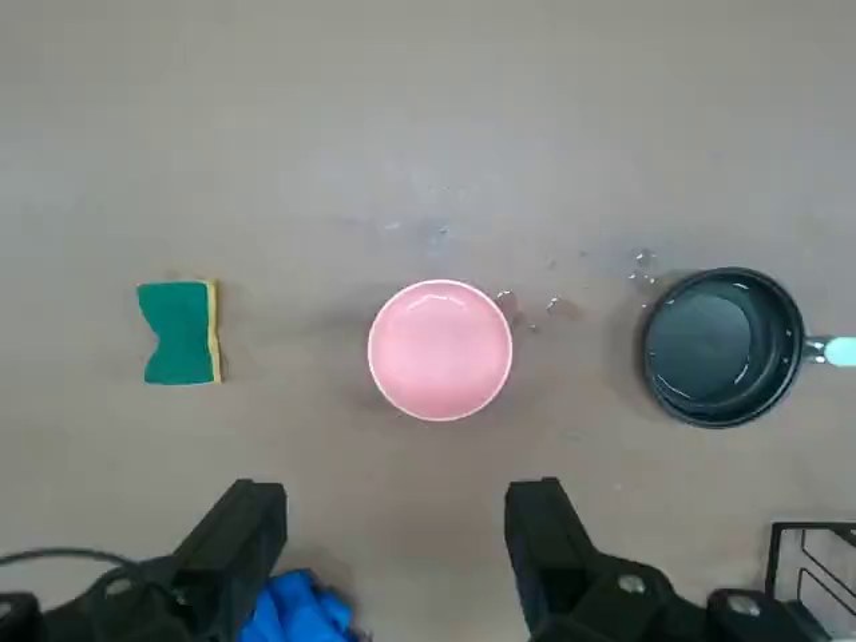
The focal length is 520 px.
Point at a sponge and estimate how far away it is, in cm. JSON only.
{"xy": [178, 333], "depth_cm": 51.5}
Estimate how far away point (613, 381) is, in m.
0.547
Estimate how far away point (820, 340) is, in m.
0.516
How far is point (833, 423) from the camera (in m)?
0.556
